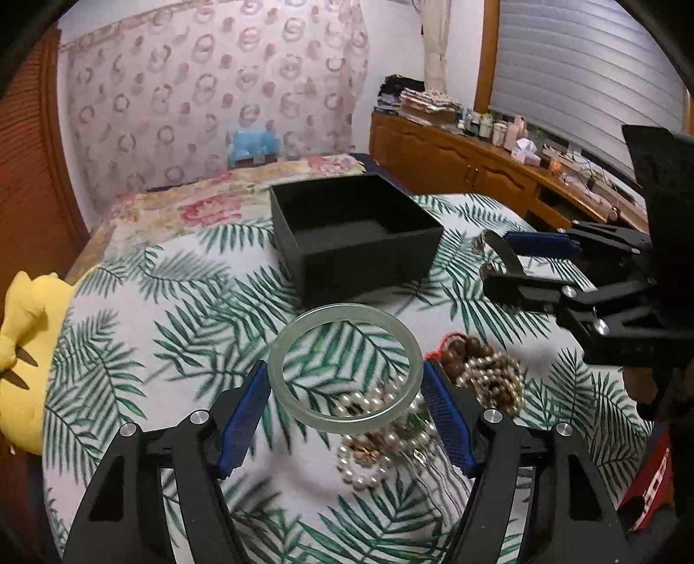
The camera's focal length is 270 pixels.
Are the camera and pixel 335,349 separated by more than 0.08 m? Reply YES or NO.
YES
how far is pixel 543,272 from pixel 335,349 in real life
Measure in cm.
29.1
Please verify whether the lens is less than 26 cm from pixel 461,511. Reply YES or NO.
YES
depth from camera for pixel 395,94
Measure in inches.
62.9
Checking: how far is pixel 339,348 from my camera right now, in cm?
19.3
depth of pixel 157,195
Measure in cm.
99.9
